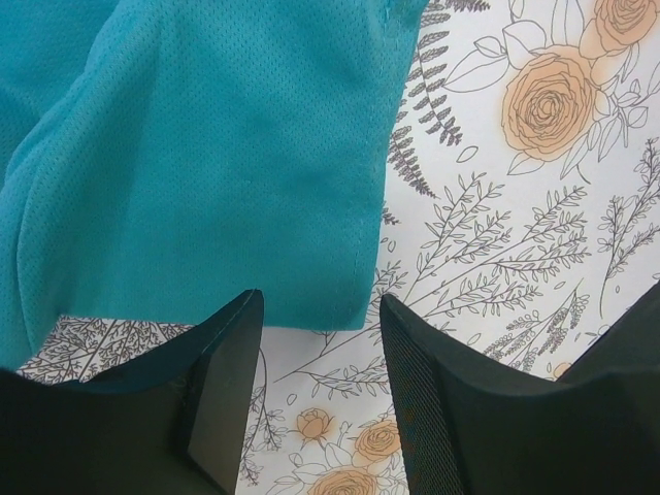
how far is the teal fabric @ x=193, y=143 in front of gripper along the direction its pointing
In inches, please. 1.2 inches from the fingertips.
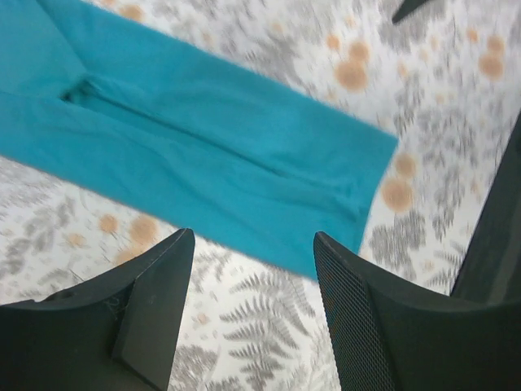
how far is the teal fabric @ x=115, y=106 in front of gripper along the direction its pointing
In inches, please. 9.5 inches from the fingertips.
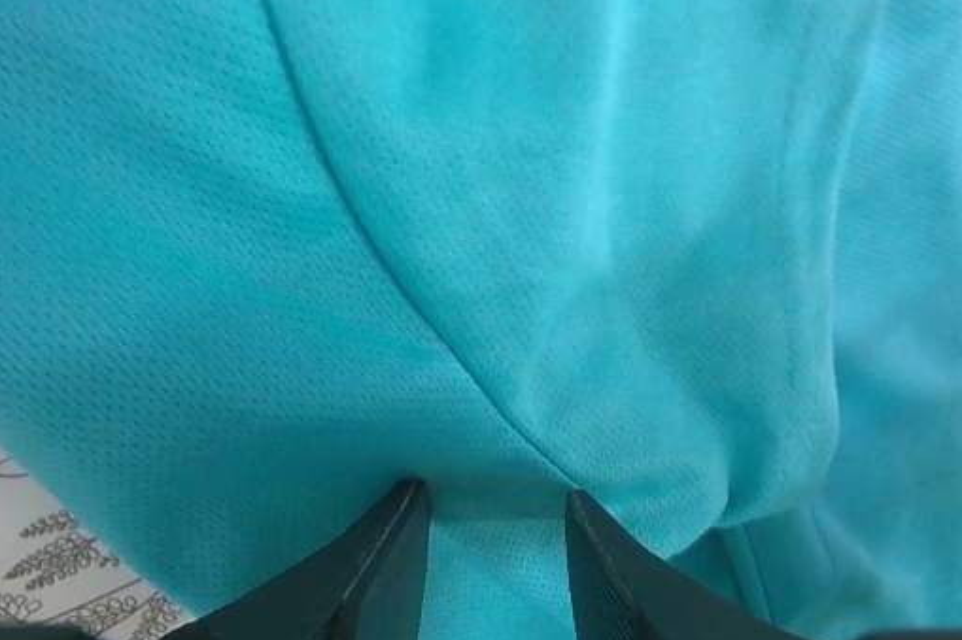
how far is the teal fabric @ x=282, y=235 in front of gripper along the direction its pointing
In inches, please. 0.6 inches from the fingertips.
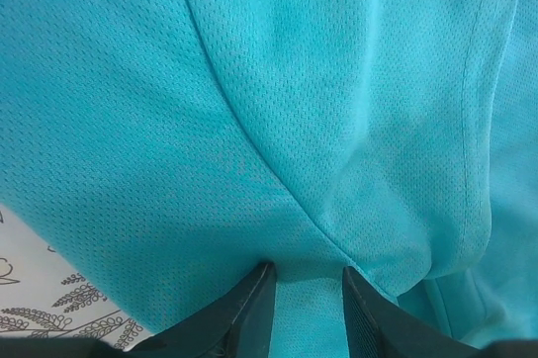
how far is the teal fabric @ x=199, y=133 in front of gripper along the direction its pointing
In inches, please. 0.5 inches from the fingertips.
